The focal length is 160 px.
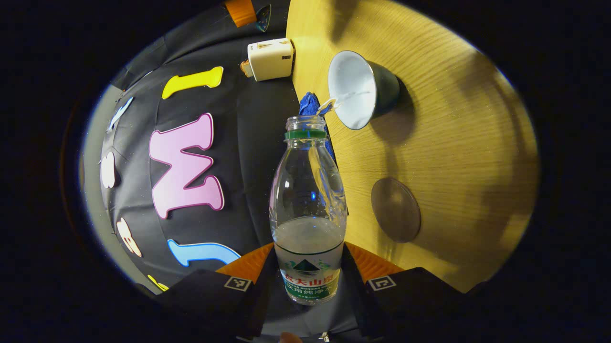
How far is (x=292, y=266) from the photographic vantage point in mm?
96

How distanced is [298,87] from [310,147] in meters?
0.49

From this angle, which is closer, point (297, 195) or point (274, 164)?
point (297, 195)

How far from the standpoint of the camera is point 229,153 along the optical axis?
1.410ft

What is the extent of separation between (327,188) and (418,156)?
8.3 cm

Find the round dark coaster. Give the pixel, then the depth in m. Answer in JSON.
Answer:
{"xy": [395, 210], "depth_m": 0.150}

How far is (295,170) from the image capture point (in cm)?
9.6

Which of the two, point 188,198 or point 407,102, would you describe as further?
point 188,198

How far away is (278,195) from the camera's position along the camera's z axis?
3.85 inches

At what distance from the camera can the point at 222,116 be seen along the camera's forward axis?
0.43 m

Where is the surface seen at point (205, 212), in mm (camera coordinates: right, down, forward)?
(-316, 132, 384)

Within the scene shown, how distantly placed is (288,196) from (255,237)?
0.42 m

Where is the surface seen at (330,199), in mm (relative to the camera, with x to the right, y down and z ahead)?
(14, 18, 97)

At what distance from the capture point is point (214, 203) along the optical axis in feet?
1.29

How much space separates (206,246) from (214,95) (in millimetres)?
603

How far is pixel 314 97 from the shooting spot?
340 millimetres

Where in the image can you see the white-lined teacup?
[355,90]

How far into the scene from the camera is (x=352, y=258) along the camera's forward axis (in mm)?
100

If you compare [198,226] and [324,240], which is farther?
[198,226]
